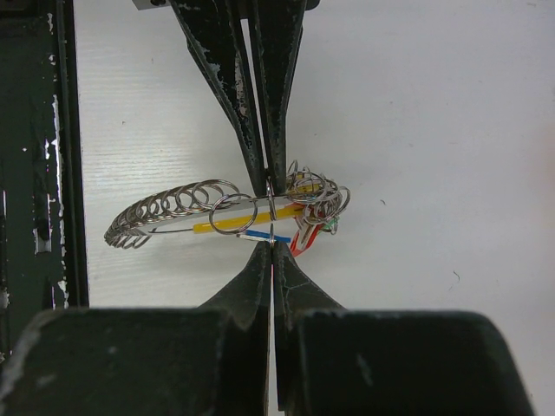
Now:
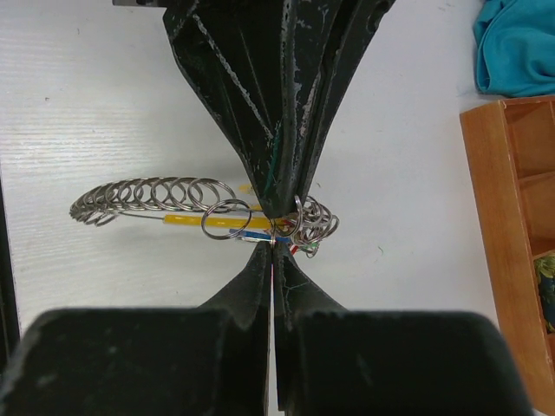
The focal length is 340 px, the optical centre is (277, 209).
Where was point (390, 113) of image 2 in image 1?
[467, 123]
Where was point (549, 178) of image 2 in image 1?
out of view
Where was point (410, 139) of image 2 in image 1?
[492, 151]
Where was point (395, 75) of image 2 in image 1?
[473, 82]
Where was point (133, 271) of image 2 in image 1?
[191, 285]
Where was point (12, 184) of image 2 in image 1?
[92, 199]
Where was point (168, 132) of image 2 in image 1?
[229, 149]
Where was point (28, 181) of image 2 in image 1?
[104, 197]
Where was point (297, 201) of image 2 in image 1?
moved
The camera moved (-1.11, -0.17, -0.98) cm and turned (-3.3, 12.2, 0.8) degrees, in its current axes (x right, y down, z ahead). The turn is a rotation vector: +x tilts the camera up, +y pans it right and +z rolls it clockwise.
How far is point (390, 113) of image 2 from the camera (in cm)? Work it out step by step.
Same point in image 1: (467, 123)
Lens distortion: small
Corrected for the turn = (467, 123) rotated by (3.3, -12.2, -0.8) degrees = (382, 108)
Shift in x = 382 - 390 = -8 px, too small to triangulate
Depth ≈ 35.6 cm
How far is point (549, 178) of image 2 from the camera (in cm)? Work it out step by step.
Same point in image 1: out of view, so can't triangulate
Depth ≈ 39.1 cm
